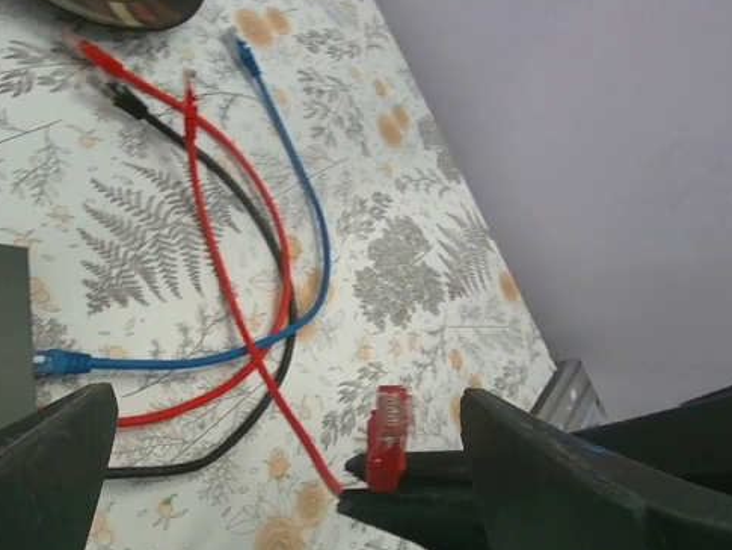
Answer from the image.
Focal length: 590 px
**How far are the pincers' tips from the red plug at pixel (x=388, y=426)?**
Around 26 mm

